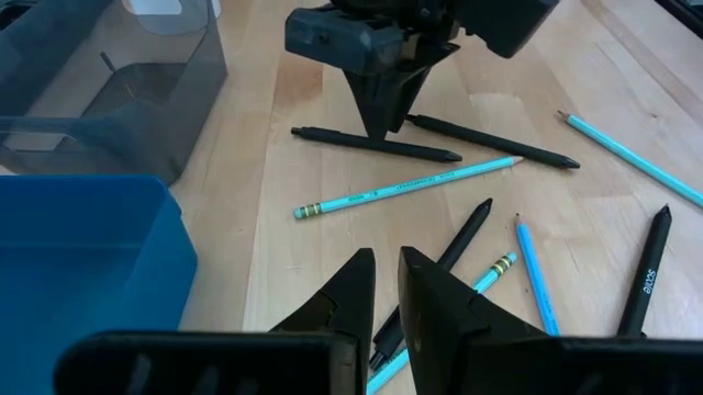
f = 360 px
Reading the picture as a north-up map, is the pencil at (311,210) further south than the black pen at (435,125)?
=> yes
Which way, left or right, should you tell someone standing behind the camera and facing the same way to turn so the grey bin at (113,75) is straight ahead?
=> left
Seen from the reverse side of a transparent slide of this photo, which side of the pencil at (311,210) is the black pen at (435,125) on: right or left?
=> left
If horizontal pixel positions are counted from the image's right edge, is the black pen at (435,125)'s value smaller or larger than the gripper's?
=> smaller
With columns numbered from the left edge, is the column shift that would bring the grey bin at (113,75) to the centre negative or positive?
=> positive
